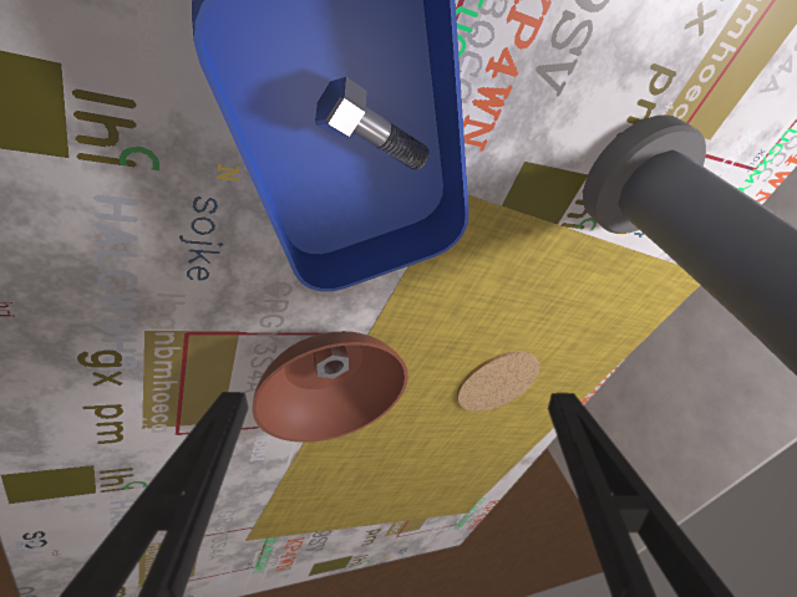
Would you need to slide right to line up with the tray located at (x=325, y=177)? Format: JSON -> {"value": false}
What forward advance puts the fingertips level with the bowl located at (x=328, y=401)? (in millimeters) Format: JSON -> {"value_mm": 229}
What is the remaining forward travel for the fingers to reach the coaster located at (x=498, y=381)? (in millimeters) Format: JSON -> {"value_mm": 303}
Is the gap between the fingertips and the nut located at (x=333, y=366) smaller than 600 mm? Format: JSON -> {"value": true}
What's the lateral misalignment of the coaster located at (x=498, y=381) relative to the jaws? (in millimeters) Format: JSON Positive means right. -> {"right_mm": 106}
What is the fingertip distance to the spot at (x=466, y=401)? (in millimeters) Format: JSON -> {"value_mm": 431}
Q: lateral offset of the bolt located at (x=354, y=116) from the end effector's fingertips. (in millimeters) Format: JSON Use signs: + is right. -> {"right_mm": -22}
